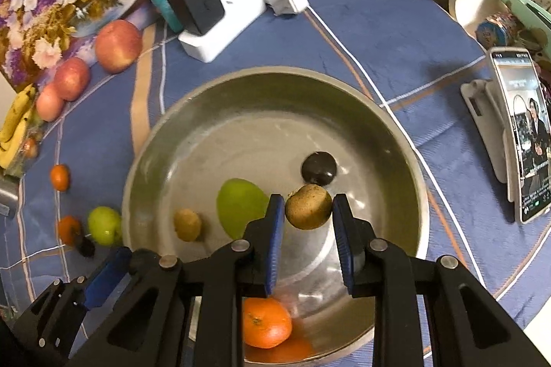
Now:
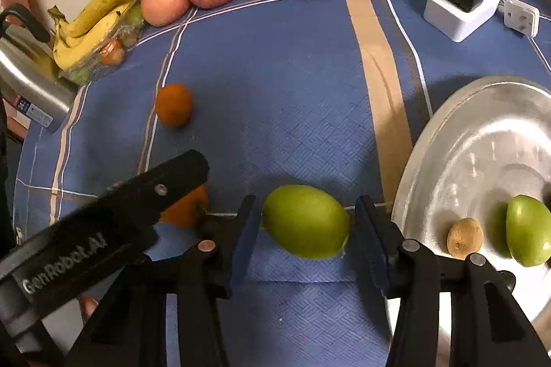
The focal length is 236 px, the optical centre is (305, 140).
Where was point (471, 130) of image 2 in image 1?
[189, 139]
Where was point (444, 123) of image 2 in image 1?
[149, 147]
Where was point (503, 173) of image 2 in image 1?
[231, 162]
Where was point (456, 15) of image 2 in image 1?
[193, 44]
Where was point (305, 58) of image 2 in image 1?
[109, 126]
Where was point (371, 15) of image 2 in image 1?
[148, 72]
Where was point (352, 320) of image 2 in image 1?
hidden
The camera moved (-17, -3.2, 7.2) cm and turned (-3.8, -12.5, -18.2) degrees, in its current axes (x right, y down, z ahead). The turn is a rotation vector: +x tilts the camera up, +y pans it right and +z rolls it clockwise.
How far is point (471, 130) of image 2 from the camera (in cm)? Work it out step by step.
Match in image 1: (189, 139)
Lens distortion: too large to triangulate
Depth: about 13.8 cm
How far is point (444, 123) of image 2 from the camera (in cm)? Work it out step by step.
Match in image 1: (149, 147)
Lens distortion: too large to triangulate
Depth: about 12.2 cm
